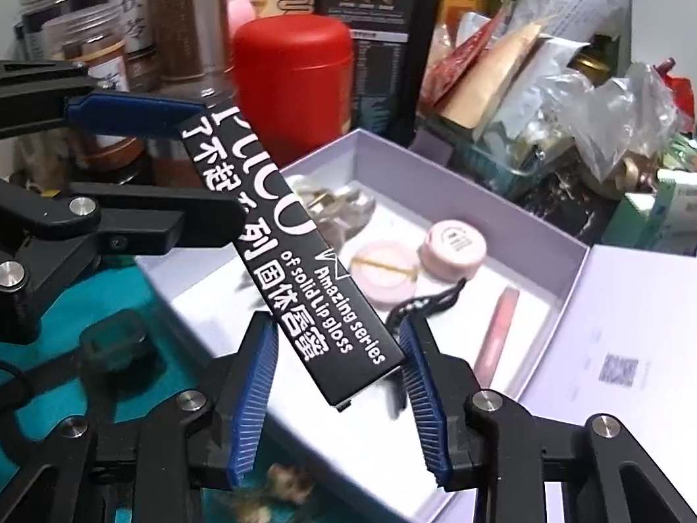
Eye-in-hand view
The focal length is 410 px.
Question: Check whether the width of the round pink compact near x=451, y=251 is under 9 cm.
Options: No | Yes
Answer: Yes

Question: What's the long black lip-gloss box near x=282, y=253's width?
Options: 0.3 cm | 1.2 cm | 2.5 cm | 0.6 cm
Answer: 2.5 cm

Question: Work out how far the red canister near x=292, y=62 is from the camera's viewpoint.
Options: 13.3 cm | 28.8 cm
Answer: 28.8 cm

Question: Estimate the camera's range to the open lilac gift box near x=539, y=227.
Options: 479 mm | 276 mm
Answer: 276 mm

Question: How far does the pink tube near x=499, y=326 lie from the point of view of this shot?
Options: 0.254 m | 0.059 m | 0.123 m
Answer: 0.254 m

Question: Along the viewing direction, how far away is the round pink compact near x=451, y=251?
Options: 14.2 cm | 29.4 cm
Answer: 29.4 cm

